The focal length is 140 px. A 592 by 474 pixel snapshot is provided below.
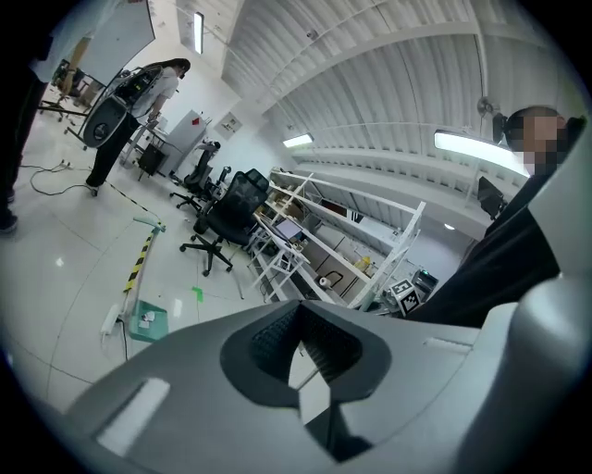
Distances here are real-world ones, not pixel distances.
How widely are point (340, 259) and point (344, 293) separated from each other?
187.6 centimetres

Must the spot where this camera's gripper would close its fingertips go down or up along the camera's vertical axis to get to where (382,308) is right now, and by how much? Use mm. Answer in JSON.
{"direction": "down", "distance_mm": 148}

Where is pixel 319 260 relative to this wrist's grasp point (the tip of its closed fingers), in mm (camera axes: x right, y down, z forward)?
(593, 652, 3622)

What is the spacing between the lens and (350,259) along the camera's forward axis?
3150 millimetres

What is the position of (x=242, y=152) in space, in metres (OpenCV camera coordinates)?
(-1.522, -2.300, 3.419)

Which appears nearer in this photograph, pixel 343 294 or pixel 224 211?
pixel 224 211

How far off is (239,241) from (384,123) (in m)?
2.516

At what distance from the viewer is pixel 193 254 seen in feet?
4.556

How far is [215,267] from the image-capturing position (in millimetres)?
1525

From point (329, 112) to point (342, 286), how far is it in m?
3.602

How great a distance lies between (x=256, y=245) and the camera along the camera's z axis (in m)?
2.669

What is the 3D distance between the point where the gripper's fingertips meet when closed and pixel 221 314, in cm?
127.4

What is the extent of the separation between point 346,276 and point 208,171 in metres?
3.503

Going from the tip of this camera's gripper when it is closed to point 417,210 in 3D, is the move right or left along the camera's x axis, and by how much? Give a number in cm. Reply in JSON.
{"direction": "right", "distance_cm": 124.8}

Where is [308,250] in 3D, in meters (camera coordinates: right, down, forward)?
(0.327, 0.467, 4.116)

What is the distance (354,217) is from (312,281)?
181.77 inches

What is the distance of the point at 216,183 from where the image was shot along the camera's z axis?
2963 mm

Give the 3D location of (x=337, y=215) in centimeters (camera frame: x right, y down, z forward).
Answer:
(52.2, -25.7, 179.0)

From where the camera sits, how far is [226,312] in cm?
106.4

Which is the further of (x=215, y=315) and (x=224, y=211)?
(x=224, y=211)

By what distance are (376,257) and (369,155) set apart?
210.2 cm

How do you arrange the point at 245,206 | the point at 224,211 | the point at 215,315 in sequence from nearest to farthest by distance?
1. the point at 215,315
2. the point at 224,211
3. the point at 245,206

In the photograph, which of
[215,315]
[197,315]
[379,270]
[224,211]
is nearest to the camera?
[197,315]

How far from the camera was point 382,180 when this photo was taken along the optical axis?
2.333m

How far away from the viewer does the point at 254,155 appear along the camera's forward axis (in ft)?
11.992

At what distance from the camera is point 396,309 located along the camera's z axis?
0.958 ft
